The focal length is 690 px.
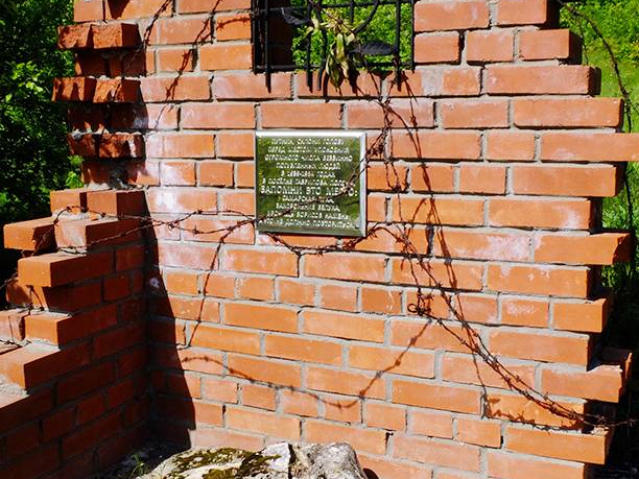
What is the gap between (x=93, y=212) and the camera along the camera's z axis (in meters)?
2.96

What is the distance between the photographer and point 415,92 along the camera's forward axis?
2.46m

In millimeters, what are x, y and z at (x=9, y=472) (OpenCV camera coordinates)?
(-1086, 814, 2471)

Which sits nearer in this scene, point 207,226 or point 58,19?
point 207,226

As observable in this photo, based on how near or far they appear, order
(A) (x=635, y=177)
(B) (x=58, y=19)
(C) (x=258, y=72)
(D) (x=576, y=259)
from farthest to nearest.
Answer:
(A) (x=635, y=177) > (B) (x=58, y=19) > (C) (x=258, y=72) > (D) (x=576, y=259)

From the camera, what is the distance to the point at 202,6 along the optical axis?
2790mm

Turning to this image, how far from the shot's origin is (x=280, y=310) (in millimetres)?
2794

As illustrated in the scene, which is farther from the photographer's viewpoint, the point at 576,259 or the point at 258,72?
the point at 258,72

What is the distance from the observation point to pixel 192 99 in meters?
2.85

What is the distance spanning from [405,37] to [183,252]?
532 cm

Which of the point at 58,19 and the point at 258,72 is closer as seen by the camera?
the point at 258,72

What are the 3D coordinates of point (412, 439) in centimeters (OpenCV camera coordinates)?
(35, 76, 266)

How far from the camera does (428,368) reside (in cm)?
258

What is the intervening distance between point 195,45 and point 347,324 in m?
1.30

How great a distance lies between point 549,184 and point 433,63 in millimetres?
587

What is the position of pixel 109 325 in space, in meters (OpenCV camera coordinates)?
(-0.87, 0.35, 2.87)

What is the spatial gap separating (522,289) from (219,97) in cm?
140

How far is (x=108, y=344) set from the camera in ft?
9.41

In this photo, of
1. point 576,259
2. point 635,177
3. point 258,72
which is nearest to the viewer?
point 576,259

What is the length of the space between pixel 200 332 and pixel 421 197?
114 centimetres

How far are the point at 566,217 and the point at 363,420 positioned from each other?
3.62 feet

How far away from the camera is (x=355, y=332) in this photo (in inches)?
105

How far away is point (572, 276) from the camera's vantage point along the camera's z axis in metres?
2.32
